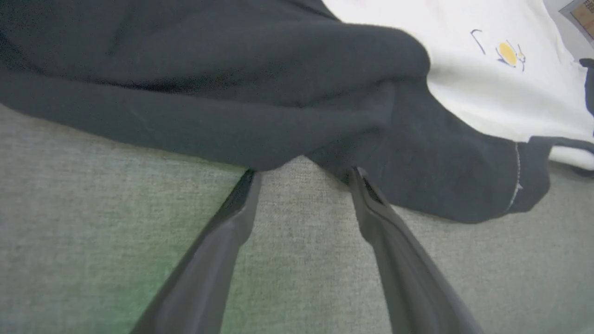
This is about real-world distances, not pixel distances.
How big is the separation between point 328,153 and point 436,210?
0.073 metres

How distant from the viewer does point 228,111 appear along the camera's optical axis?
0.101 meters

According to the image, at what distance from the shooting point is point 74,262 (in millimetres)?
79

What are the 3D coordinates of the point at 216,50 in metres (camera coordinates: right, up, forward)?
(-0.036, 0.048, 0.100)

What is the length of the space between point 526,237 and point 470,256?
6.1 cm

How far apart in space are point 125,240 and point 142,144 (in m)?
0.039

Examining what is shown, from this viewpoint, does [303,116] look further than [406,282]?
Yes

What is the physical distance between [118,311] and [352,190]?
10.4 centimetres

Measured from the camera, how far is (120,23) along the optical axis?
0.095 m

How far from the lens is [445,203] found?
0.426ft

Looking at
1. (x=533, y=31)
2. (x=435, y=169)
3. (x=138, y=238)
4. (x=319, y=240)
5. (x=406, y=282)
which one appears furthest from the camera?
(x=533, y=31)

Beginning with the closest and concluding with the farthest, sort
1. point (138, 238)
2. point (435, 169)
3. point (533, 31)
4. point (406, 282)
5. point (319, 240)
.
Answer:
point (406, 282)
point (138, 238)
point (319, 240)
point (435, 169)
point (533, 31)

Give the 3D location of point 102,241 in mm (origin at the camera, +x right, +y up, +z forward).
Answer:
(-73, -31, 82)

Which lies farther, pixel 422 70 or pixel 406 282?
pixel 422 70

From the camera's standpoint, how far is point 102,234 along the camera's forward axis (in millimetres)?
83

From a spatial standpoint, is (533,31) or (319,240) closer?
(319,240)

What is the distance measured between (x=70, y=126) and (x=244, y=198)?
0.075 m

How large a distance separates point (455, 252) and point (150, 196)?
163 millimetres

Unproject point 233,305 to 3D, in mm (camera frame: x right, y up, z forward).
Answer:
(-26, -61, 92)

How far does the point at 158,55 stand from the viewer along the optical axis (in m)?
0.097

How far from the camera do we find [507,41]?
20.1cm

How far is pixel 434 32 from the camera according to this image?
16.6 centimetres

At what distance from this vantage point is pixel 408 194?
12.5 centimetres
